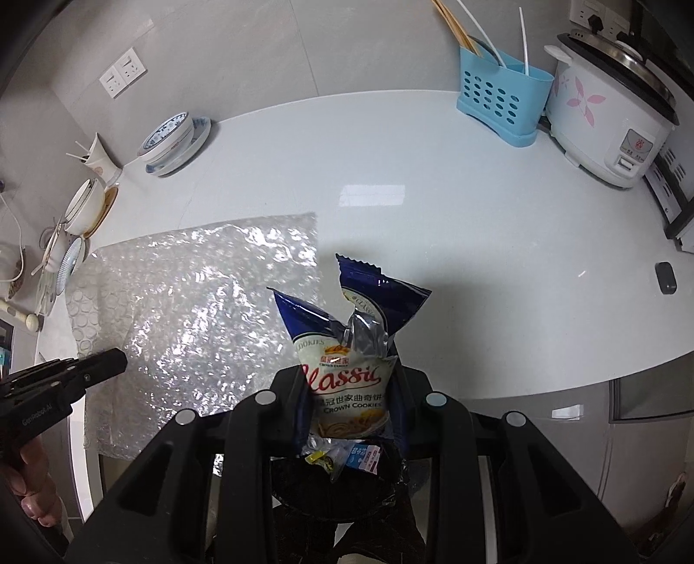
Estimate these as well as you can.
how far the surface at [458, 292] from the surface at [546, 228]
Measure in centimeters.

15.9 cm

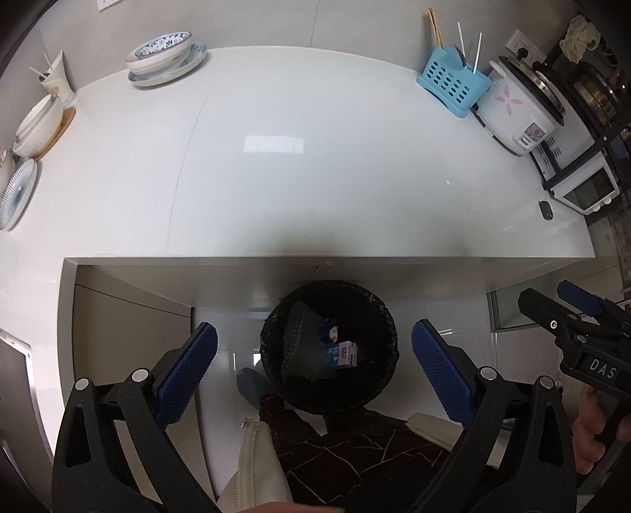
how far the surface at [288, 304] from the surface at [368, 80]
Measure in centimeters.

51.6 cm

